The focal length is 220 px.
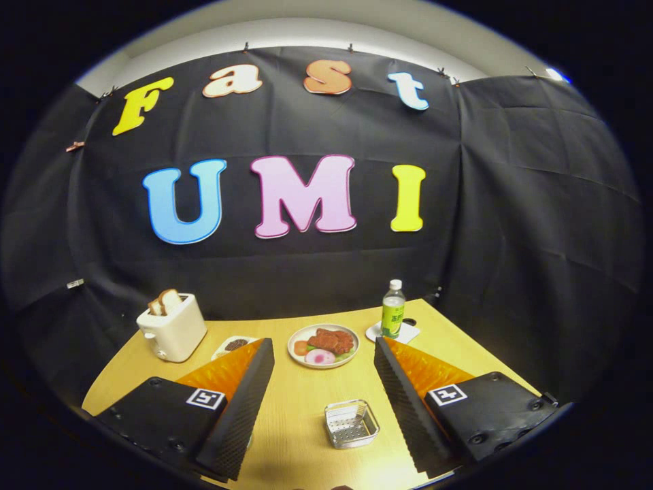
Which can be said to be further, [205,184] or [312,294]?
[312,294]

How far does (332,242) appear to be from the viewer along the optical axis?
2.618 feet

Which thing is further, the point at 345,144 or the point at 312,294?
the point at 312,294

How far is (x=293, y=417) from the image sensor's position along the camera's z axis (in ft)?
1.024

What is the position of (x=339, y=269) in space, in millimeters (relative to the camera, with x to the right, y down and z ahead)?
(47, 106, 826)

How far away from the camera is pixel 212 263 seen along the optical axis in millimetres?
722

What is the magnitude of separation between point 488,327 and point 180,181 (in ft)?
4.637

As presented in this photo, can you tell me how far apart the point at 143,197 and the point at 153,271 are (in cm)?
33.0

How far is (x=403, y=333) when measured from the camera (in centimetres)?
57.9

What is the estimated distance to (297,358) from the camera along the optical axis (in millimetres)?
497

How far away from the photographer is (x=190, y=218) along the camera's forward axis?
0.669 metres

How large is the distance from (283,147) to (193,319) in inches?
27.94

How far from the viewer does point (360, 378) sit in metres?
0.439

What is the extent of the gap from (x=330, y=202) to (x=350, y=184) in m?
0.106

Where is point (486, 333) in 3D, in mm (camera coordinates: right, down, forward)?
(727, 447, 742)

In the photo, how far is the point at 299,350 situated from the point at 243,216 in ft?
1.693

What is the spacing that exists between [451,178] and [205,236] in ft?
3.418

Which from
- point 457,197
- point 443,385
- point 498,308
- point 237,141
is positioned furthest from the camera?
point 457,197

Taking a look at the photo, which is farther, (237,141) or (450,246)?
(450,246)

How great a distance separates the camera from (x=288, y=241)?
76.3 centimetres

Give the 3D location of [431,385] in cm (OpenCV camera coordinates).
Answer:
(4.8, 7.3, 7.3)

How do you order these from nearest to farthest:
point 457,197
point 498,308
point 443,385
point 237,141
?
point 443,385
point 237,141
point 498,308
point 457,197

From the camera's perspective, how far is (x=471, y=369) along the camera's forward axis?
37.8 centimetres
